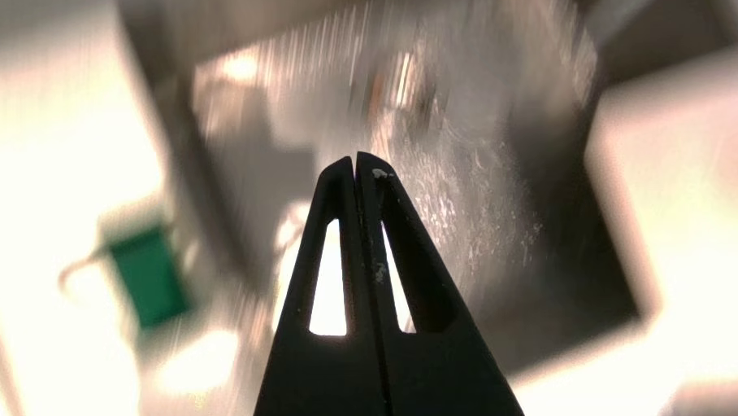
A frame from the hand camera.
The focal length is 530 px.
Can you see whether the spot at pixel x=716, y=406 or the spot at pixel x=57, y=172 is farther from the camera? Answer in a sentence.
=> The spot at pixel x=716, y=406 is more distant.
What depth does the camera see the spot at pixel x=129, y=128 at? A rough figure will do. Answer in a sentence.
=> I'd say 41 cm.
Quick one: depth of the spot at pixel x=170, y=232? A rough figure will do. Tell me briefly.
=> 40 cm or so.
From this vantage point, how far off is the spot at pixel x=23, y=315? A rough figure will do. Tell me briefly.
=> Depth: 38 cm.
